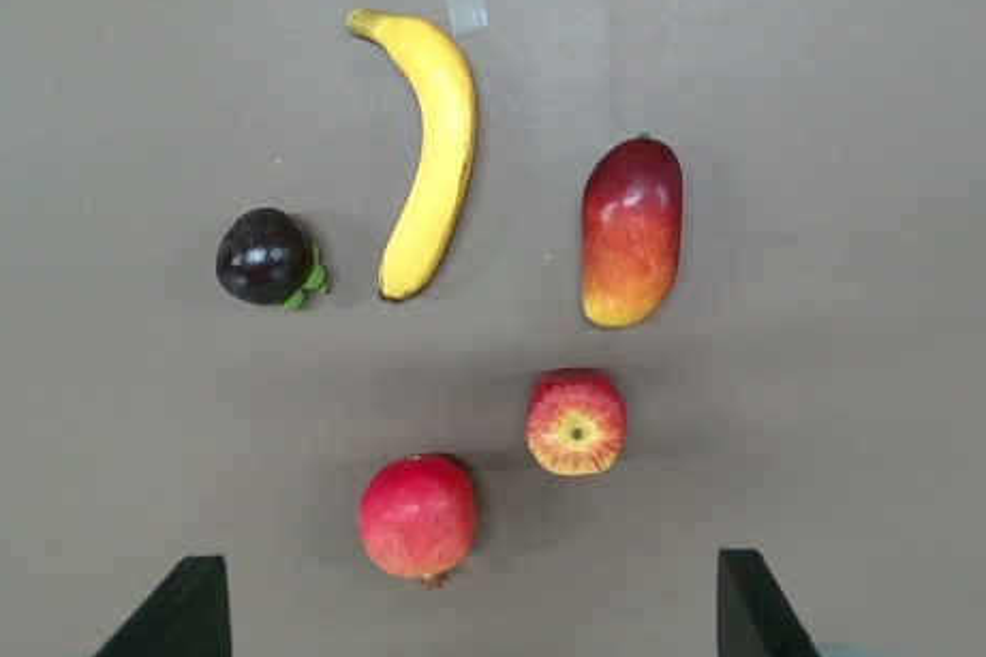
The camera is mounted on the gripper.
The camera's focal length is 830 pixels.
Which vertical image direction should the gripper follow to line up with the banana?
Up.
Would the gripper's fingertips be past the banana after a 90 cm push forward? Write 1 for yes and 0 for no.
1
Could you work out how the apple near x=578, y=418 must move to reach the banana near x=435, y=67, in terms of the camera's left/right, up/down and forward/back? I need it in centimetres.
Left by 8.9 cm, up by 21.8 cm and forward by 0.3 cm.
